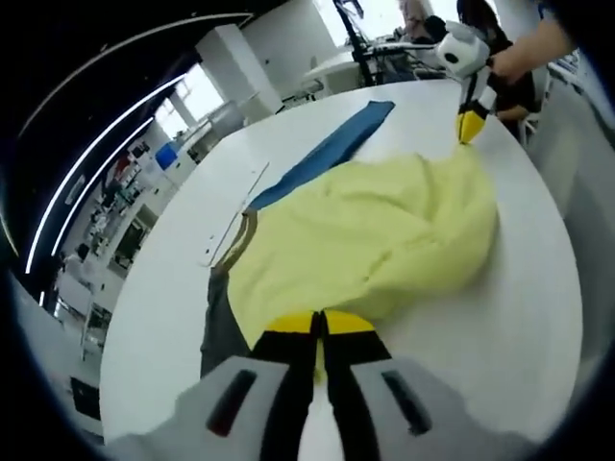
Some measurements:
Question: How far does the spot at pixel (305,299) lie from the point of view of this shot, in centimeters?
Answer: Around 21.3 centimeters

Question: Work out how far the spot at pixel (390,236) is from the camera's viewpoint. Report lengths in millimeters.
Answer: Around 219 millimeters

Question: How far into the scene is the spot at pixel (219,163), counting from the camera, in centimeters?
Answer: Around 70.4 centimeters

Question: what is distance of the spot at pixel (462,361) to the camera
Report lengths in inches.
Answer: Around 4.5 inches

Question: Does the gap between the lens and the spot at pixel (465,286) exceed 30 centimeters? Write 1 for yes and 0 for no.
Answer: 0

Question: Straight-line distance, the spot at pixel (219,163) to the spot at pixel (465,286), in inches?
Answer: Around 32.2 inches

